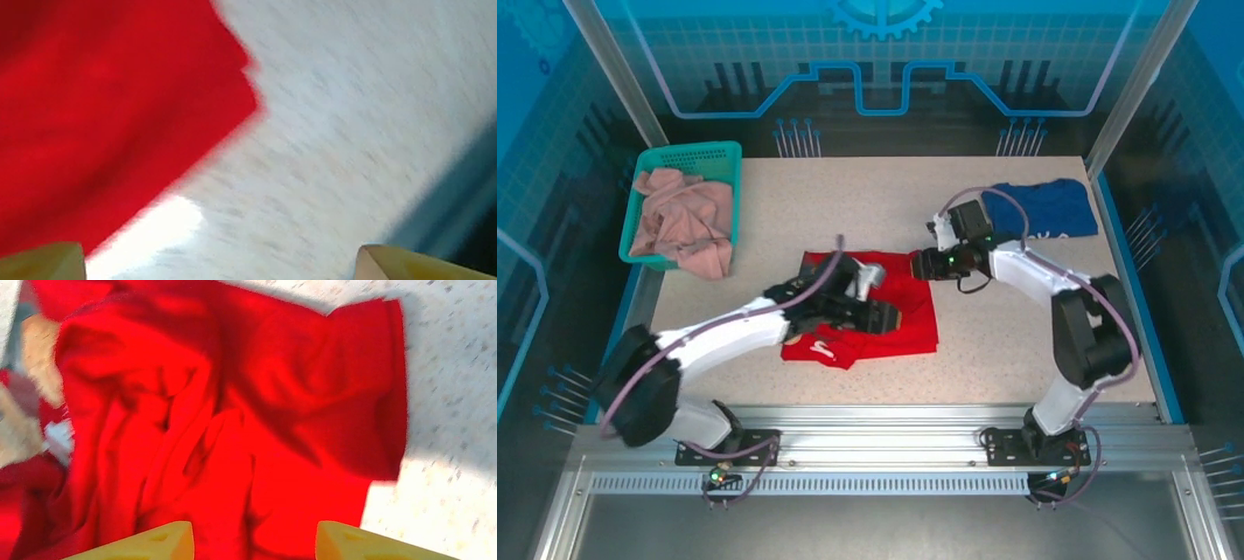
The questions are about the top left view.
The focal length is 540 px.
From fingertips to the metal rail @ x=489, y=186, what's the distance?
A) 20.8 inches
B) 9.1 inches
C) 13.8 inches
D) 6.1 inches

C

